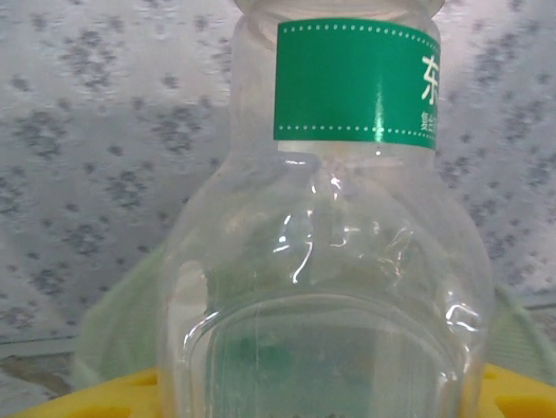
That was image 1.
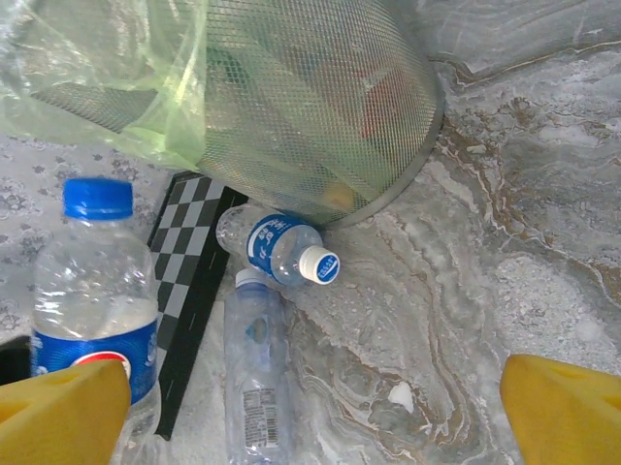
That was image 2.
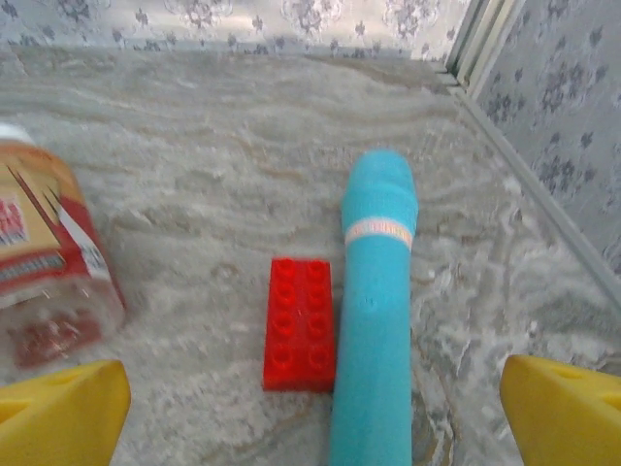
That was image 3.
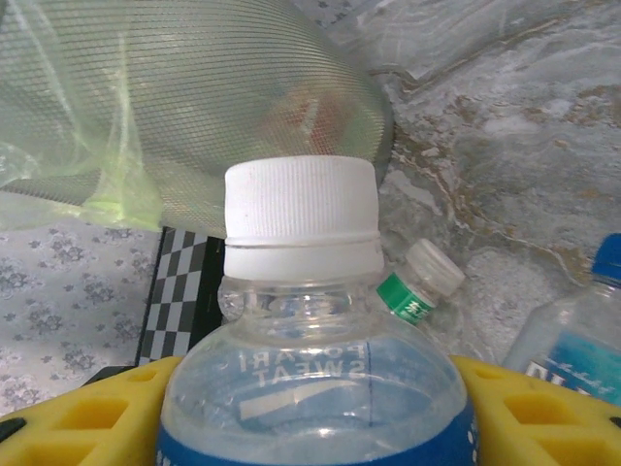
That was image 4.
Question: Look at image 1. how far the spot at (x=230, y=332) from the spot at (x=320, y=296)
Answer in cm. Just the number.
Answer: 1.6

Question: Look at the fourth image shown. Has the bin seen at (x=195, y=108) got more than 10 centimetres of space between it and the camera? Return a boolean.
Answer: True

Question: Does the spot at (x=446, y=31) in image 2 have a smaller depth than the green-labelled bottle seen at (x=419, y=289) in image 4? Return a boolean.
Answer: False

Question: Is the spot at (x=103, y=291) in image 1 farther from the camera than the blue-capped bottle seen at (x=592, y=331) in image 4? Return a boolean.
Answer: True

